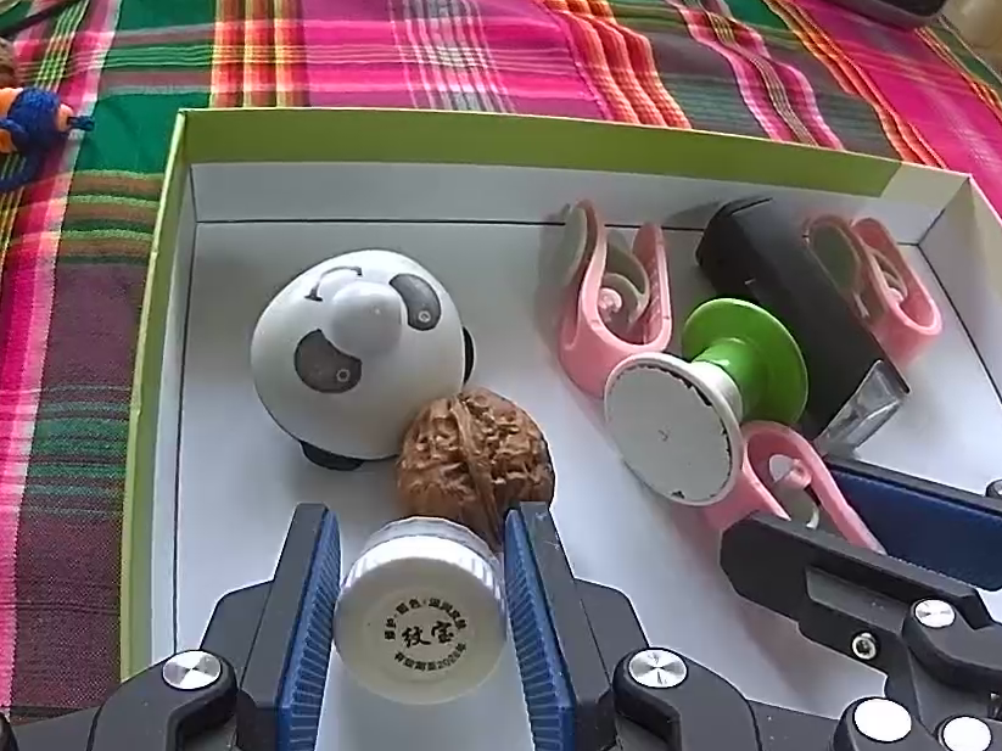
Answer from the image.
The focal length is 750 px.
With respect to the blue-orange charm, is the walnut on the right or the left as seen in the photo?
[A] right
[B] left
A
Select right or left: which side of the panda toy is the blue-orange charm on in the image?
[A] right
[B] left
B
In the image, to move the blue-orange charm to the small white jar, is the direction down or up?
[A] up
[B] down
B
